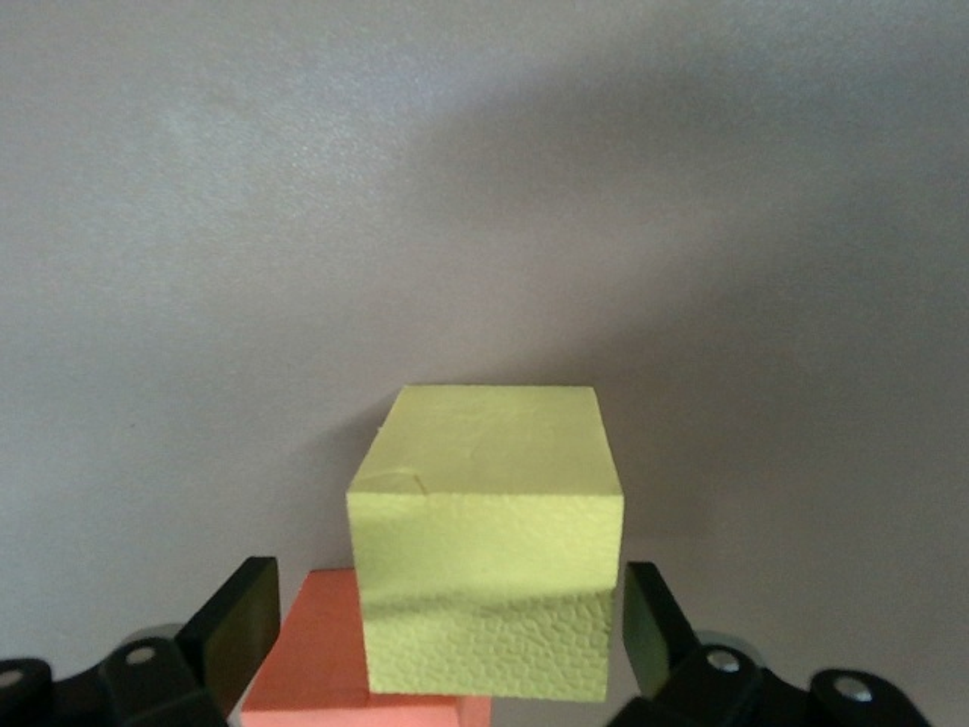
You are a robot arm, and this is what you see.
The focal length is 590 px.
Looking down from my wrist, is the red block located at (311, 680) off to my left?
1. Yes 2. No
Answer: 1
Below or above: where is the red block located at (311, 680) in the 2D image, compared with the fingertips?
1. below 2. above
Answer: 1
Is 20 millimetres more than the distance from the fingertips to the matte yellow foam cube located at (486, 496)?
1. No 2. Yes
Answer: 1
